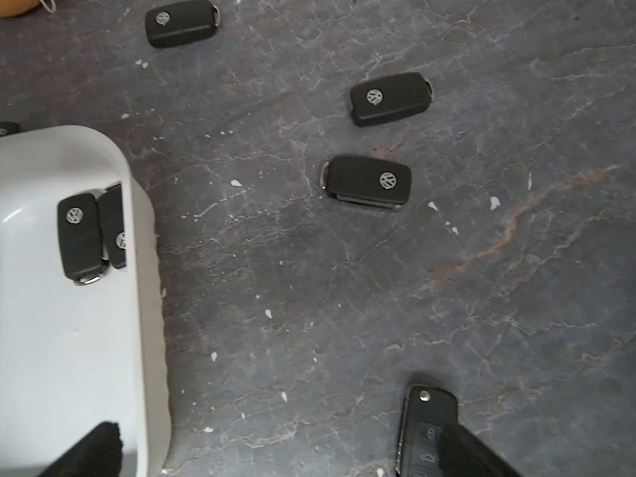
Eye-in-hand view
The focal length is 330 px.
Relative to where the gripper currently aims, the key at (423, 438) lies 9.0 centimeters right and 10.9 centimeters down.
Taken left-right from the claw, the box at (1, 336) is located 22.4 centimeters left.
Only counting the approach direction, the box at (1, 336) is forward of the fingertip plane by 13.8 centimeters.
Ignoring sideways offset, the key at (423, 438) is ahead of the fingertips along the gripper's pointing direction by 7.8 centimeters.
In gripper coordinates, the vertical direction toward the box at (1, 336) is down.
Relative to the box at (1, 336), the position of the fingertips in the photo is lower.
